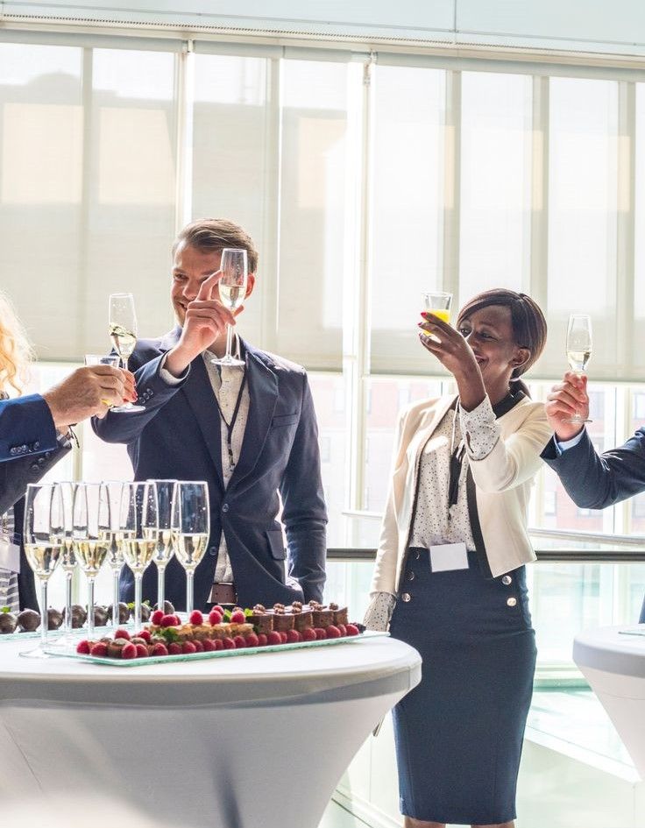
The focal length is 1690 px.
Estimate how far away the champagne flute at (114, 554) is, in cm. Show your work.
Edge pixels: (114, 481), (114, 627)
Physical size ≈ 24.2 cm
Apparent size = 627 - 481 = 146 px
Distance from the camera = focal length × physical size / apparent size = 1690 × 24.2 / 146 = 280.1 cm
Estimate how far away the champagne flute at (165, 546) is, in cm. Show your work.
Edge pixels: (163, 479), (163, 612)
Physical size ≈ 22.4 cm
Apparent size = 612 - 479 = 133 px
Distance from the camera = focal length × physical size / apparent size = 1690 × 22.4 / 133 = 284.6 cm
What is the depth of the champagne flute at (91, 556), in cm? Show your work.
Edge pixels: (92, 483), (91, 631)
Physical size ≈ 24.3 cm
Apparent size = √((92 - 91)² + (631 - 483)²) = 148 px
Distance from the camera = focal length × physical size / apparent size = 1690 × 24.3 / 148 = 277.5 cm
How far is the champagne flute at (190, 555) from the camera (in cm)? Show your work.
Edge pixels: (190, 481), (189, 614)
Physical size ≈ 22.7 cm
Apparent size = √((190 - 189)² + (614 - 481)²) = 133 px
Distance from the camera = focal length × physical size / apparent size = 1690 × 22.7 / 133 = 288.4 cm
